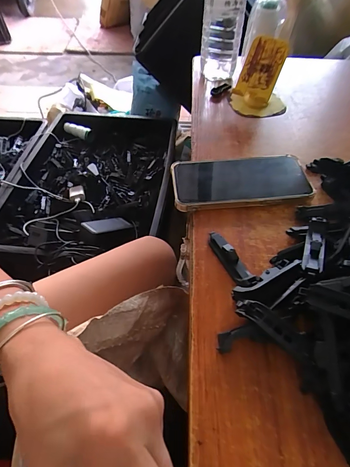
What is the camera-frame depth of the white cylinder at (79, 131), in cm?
102.9
